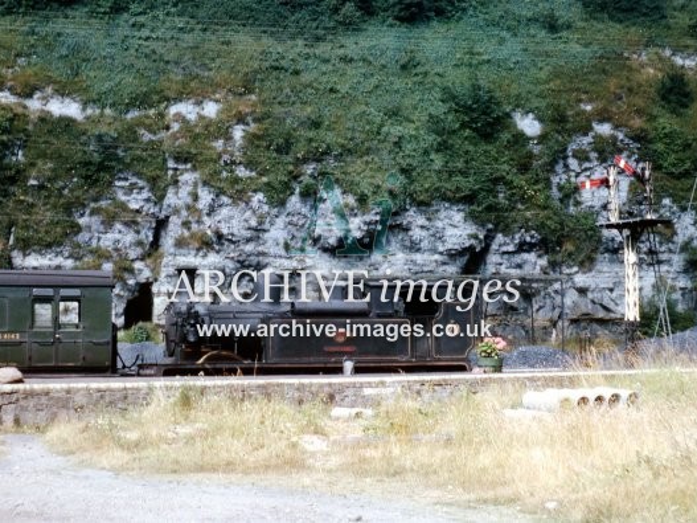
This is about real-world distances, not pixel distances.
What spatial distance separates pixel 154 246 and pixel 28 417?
18704 millimetres

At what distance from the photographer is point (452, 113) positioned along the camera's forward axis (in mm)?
38876

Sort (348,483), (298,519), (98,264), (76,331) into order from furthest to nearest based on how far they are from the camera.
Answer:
(98,264)
(76,331)
(348,483)
(298,519)

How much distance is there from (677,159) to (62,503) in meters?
35.4

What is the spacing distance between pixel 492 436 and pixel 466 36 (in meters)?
36.9

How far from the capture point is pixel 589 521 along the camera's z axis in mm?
7616

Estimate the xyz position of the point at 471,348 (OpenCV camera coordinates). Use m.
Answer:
(2.81, 2.00, 20.13)

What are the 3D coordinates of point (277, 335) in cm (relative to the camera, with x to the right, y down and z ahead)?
(-158, 164, 1941)

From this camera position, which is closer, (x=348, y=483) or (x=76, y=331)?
(x=348, y=483)

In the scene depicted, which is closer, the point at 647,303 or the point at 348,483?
the point at 348,483

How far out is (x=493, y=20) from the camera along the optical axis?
47304 mm

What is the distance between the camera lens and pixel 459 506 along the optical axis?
8570 mm

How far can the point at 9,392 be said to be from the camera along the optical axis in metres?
15.3

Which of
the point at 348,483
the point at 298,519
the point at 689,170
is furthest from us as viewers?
the point at 689,170

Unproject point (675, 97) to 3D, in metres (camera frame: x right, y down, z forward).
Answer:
(15.50, -7.78, 41.79)

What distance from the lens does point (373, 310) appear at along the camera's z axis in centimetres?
1963

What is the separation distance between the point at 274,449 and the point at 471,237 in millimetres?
24442

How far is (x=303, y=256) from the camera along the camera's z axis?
111 feet

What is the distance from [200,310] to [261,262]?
14.1m

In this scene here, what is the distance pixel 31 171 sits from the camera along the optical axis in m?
34.2

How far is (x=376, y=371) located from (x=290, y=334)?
228 centimetres

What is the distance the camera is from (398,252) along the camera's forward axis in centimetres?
3467

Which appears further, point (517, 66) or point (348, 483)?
point (517, 66)
